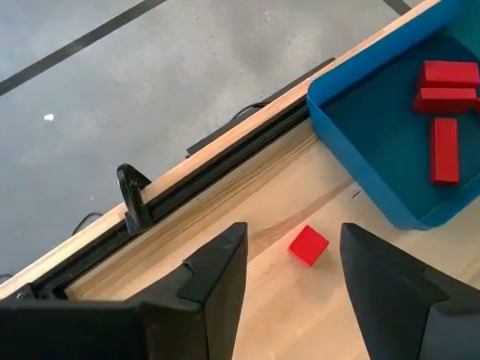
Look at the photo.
Along the approach direction, how far is the rectangular blue plastic tray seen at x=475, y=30 past the fingertips? In m, please. Just the number.

0.339

Which direction, up or down in its own view, must the hand go to point right at the red cube seen at x=306, y=248?

down

gripper to the rectangular blue plastic tray: go left or go right?

right

